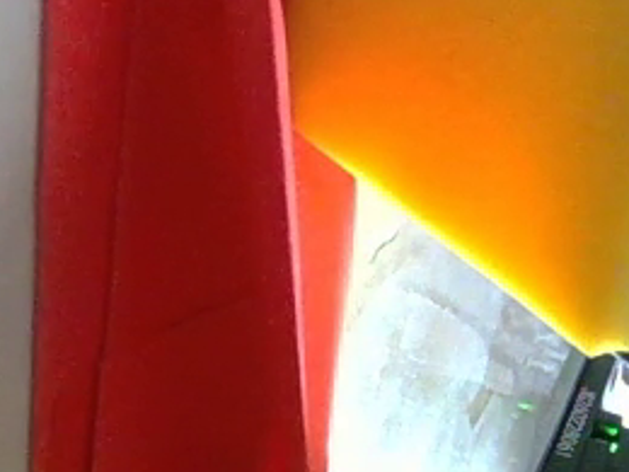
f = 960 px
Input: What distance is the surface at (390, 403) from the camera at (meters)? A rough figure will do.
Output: Roughly 0.15m.
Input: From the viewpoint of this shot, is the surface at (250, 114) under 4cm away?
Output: no
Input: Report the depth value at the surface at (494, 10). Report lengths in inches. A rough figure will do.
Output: Depth: 3in.
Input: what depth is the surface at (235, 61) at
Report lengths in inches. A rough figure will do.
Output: Roughly 3in from the viewpoint.
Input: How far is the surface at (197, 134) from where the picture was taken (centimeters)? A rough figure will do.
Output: I'd say 8cm.
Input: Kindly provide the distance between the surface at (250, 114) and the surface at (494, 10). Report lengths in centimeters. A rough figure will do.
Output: They're about 2cm apart.
